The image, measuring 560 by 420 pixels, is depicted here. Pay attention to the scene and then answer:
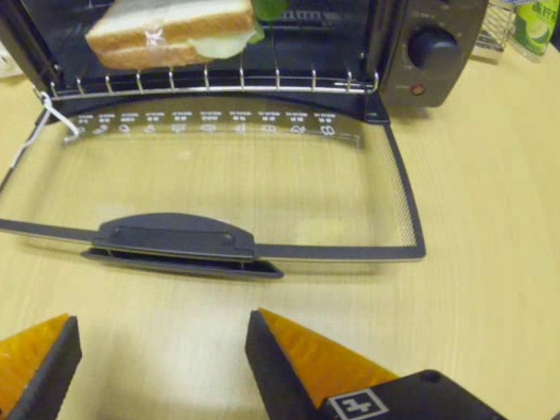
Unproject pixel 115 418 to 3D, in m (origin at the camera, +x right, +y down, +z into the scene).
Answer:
(-0.076, 0.137, 0.140)

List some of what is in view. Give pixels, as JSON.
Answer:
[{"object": "desk", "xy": [515, 224]}, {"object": "toaster oven", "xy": [433, 11]}]

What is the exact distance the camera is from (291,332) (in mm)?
134

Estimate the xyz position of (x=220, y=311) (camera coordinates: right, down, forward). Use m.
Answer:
(-0.031, 0.067, 0.188)

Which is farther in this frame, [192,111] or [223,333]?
[192,111]

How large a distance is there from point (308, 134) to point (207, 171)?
88mm

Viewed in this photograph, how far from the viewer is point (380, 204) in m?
0.238

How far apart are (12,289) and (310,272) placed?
0.199 metres

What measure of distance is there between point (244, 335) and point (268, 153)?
0.487 feet

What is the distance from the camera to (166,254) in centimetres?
16.6

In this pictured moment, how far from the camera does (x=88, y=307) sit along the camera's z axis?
0.177 metres

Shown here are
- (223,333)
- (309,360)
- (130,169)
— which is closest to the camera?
(309,360)

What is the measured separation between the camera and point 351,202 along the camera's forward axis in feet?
0.780

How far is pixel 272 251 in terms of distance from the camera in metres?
0.169

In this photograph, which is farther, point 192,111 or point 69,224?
point 192,111

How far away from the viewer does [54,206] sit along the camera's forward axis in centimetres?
21.0

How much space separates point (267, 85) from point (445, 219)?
0.581 ft

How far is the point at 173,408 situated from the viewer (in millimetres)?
150
